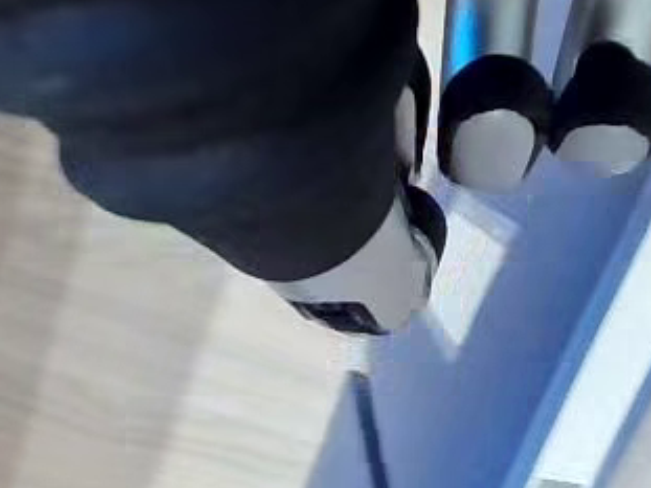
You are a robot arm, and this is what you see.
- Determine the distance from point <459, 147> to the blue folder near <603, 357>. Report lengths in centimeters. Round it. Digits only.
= 11
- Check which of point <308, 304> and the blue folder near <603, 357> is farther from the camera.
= blue folder near <603, 357>
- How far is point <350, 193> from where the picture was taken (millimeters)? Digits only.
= 72
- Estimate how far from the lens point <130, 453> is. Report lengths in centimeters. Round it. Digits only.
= 43
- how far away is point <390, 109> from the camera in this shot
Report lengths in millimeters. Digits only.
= 71
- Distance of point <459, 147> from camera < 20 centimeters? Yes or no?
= Yes.
